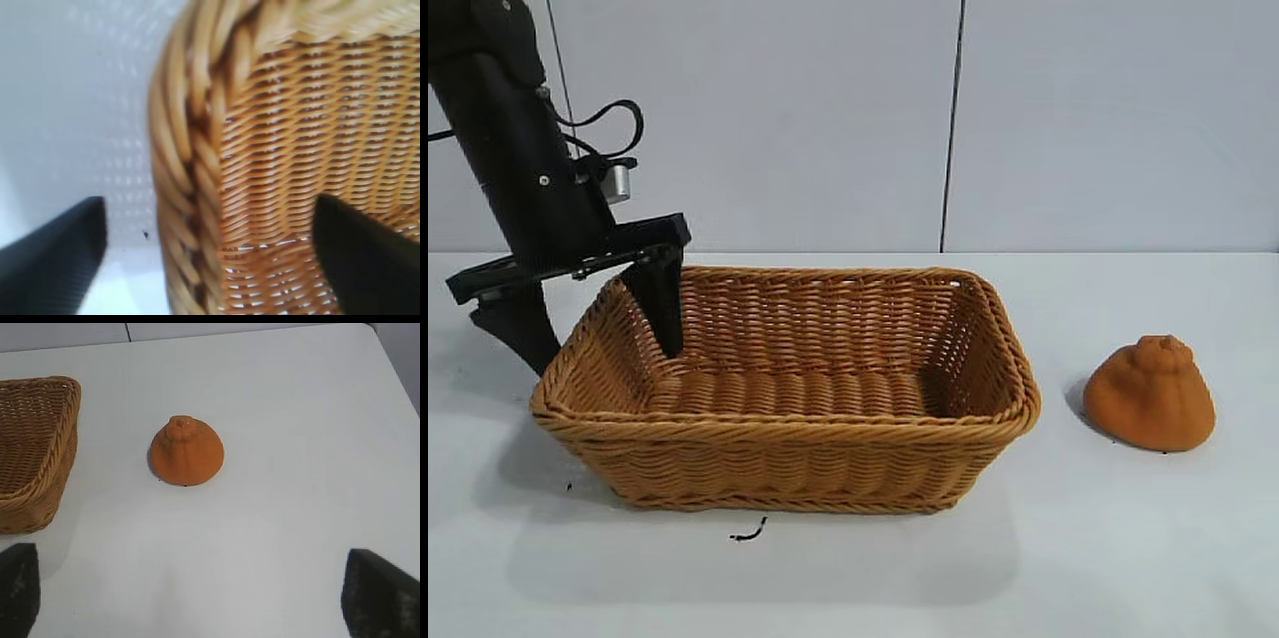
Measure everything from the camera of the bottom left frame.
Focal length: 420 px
The basket at pixel x=2, y=454 and the orange at pixel x=187, y=450: distance?
[a] 4.7 inches [b] 22.6 inches [c] 49.2 inches [d] 10.3 inches
d
How far is the basket at pixel x=2, y=454 from me, looking through this camera?
[a] 22.1 inches [b] 10.7 inches
a
Of the two, the point at x=230, y=605 and the point at x=192, y=527, which is closest to the camera?
[a] the point at x=192, y=527 [b] the point at x=230, y=605
b
What is the depth value of the orange at pixel x=187, y=450?
[a] 10.4 inches [b] 19.6 inches [c] 68.7 inches [d] 36.7 inches
b
Is it the case that the point at x=44, y=388 lies farther from the camera than the point at x=323, y=549?
[a] Yes [b] No
a
Distance from the point at x=230, y=605 to the point at x=78, y=557?
[a] 6.8 inches [b] 23.6 inches [c] 12.7 inches
a
